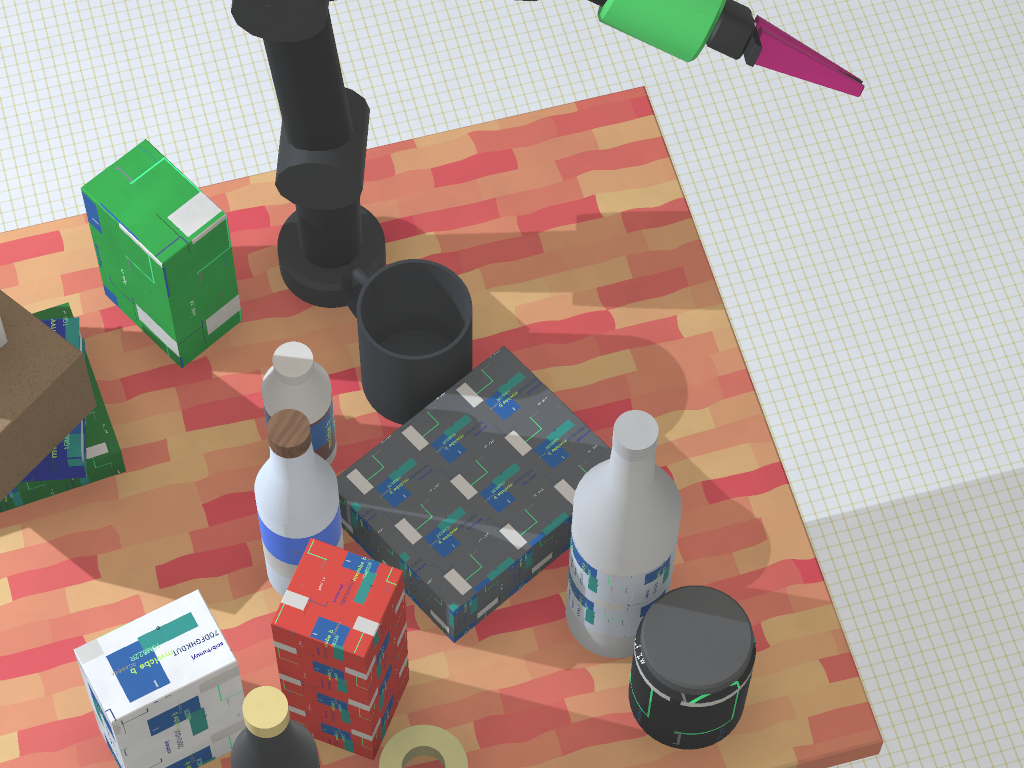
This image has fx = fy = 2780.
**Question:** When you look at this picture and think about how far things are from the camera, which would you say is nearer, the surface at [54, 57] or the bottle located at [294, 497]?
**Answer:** The bottle located at [294, 497]

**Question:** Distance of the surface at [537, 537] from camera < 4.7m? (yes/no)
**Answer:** Yes

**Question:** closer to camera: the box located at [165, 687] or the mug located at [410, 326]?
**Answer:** The box

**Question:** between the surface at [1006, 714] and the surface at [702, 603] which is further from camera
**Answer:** The surface at [1006, 714]

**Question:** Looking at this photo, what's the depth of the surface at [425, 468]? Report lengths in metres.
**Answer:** 2.10m

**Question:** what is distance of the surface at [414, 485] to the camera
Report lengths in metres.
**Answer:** 2.09m

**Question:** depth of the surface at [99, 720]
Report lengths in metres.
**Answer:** 2.01m

